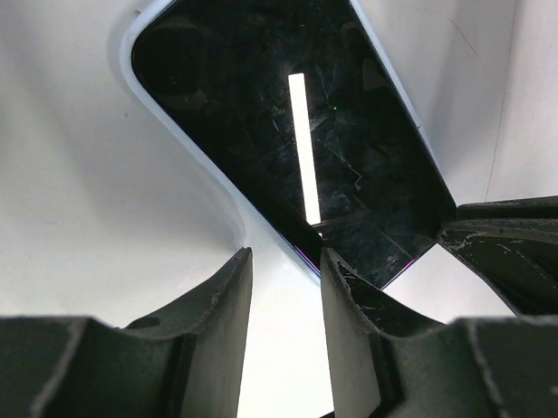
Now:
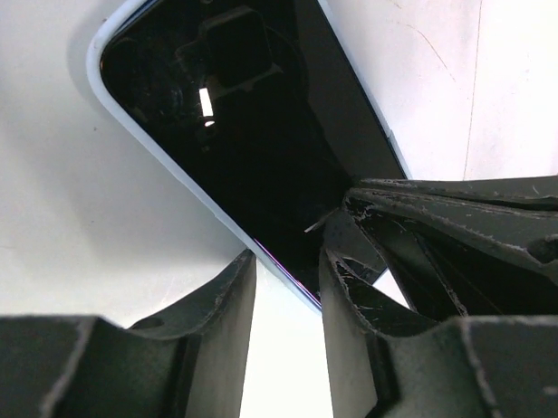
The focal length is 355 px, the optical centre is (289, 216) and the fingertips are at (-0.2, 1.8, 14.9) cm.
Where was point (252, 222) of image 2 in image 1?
[273, 211]
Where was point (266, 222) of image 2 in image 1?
[286, 209]
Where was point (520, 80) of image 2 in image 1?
out of view
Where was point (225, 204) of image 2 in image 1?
[248, 191]
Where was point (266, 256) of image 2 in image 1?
[285, 242]
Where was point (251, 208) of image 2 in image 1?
[271, 195]
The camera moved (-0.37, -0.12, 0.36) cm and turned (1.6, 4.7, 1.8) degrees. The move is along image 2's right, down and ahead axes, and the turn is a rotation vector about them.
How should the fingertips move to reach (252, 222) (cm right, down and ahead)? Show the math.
Match in image 1: (273, 211)
Lens distortion: small
Without the rotation = (273, 211) rotated by (-1.6, -4.7, -1.8) degrees = (244, 222)
Shift in x = 244 − 252 = -8 px, too small to triangulate
Depth ≈ 13.7 cm
Right of the camera = (x − centre x) × depth ÷ focal length = (252 − 289) × 13.7 ÷ 355 = -1.4 cm
Down from the camera = (y − centre y) × depth ÷ focal length = (222 − 216) × 13.7 ÷ 355 = 0.2 cm
Offset = (right, down, depth) − fingertips = (-1.4, 0.2, 13.7) − (-0.2, 1.8, 14.9) = (-1.2, -1.6, -1.2) cm
Is that point where the fingertips would close? no
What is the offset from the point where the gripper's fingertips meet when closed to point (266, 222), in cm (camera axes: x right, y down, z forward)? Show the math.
Match in image 1: (286, 209)
Lens distortion: small
Without the rotation = (286, 209) rotated by (-1.6, -4.7, -1.8) degrees = (257, 219)
Shift in x = 257 − 266 = -9 px, too small to triangulate
Depth ≈ 14.0 cm
Right of the camera = (x − centre x) × depth ÷ focal length = (266 − 289) × 14.0 ÷ 355 = -0.9 cm
Down from the camera = (y − centre y) × depth ÷ focal length = (222 − 216) × 14.0 ÷ 355 = 0.2 cm
Offset = (right, down, depth) − fingertips = (-0.9, 0.2, 14.0) − (-0.2, 1.8, 14.9) = (-0.7, -1.6, -0.9) cm
Is that point where the fingertips would close? maybe
